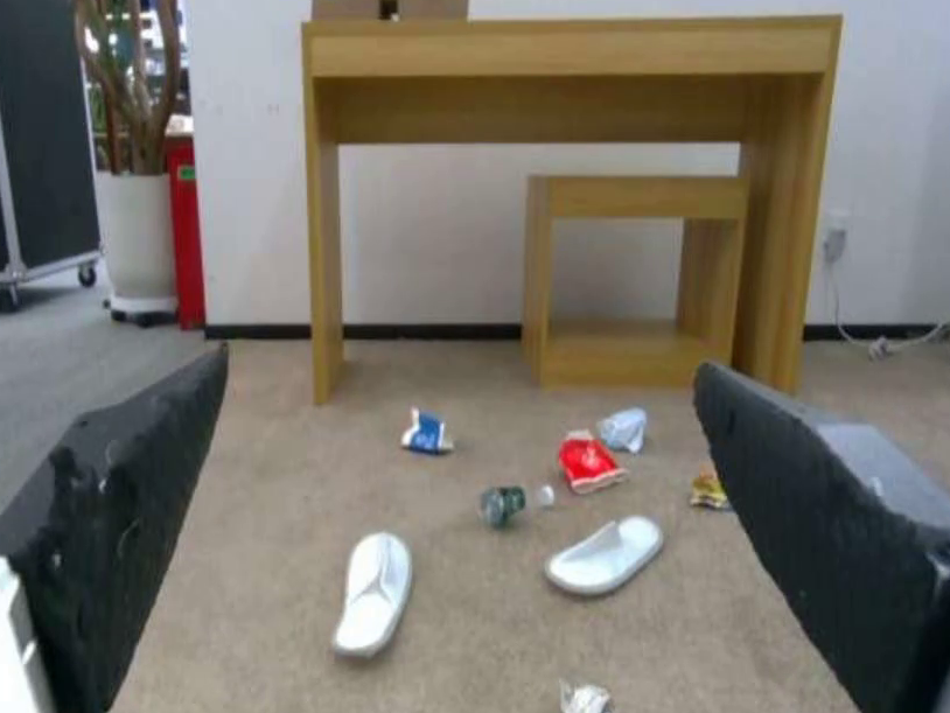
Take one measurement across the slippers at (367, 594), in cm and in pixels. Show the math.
Physical span ≈ 10.3 cm
Endpoints: (344, 590), (407, 602)
Span in the image = √((407 - 344)² + (602 - 590)²) = 64 px
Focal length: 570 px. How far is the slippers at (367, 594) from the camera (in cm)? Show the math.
Distance = focal length × physical span / span in the image = 570 × 10.3 / 64 = 91.7 cm
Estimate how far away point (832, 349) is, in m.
2.06
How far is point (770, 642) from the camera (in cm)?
82.7
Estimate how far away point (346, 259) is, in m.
2.17
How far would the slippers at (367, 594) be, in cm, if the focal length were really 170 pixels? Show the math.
Distance = focal length × physical span / span in the image = 170 × 10.3 / 64 = 27.4 cm
